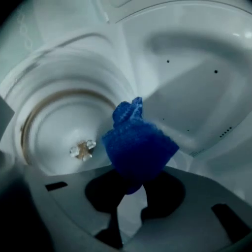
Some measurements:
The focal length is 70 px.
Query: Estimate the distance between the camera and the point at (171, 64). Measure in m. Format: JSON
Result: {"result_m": 0.075}
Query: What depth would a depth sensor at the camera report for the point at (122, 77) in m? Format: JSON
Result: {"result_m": 0.111}
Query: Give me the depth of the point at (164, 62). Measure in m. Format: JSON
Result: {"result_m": 0.079}
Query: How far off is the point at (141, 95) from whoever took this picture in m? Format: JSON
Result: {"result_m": 0.149}
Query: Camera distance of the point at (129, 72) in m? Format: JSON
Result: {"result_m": 0.110}
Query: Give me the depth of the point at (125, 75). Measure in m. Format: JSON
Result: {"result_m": 0.112}
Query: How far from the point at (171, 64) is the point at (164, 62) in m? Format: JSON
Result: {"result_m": 0.010}
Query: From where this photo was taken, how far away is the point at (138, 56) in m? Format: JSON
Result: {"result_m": 0.089}
